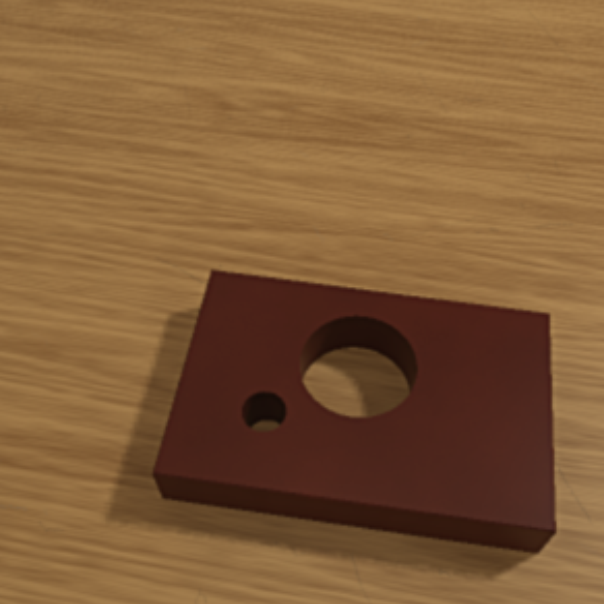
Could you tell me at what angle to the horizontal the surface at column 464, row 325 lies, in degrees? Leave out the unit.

0

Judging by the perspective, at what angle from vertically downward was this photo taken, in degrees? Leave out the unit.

36

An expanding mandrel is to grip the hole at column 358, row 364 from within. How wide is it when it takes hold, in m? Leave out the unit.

0.039

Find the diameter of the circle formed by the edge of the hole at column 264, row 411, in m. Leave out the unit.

0.014

